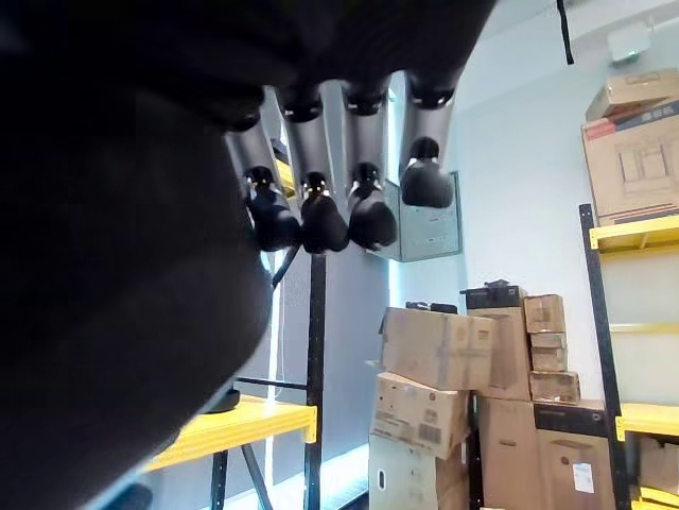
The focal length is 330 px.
Operator: Say whether the spot at [500, 477] sits closer to the lens than the spot at [155, 374] does.
[A] No
[B] Yes
Robot: [A] No
Operator: What's the z-distance of the spot at [247, 312] from the camera?
[A] 0.14 meters
[B] 0.09 meters
Robot: [B] 0.09 meters
Operator: From the spot at [500, 477], how far is the spot at [247, 312]?
[A] 0.59 meters
[B] 1.73 meters
[C] 0.84 meters
[D] 1.20 meters
Robot: [B] 1.73 meters
